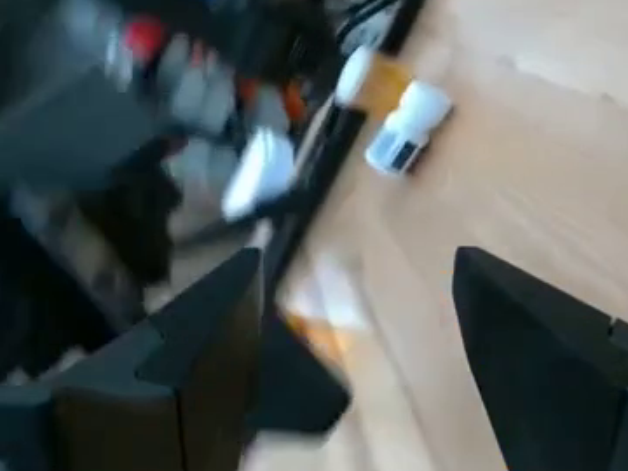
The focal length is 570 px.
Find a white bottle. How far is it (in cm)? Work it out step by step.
Location: (402, 136)
Edges: (380, 169), (436, 87)
Size in pixels = sqrt((436 - 380)^2 + (169 - 87)^2) = 99 px
Real size: about 7.1 cm
Depth = focal length * real size / size in pixels = 570 * 7.1 / 99 = 40.9 cm
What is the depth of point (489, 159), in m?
0.338
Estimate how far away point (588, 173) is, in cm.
25.8
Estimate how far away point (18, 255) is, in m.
0.141
